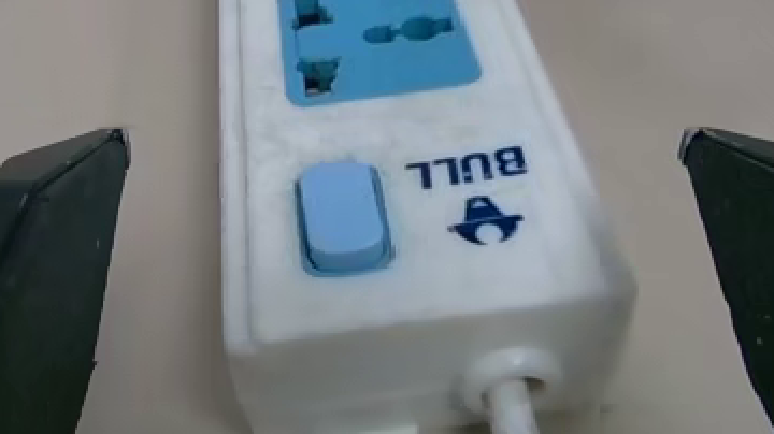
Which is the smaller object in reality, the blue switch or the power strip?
the blue switch
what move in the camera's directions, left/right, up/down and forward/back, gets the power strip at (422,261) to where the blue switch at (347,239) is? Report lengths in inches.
0.4 inches left, 0.1 inches up and 0.0 inches forward
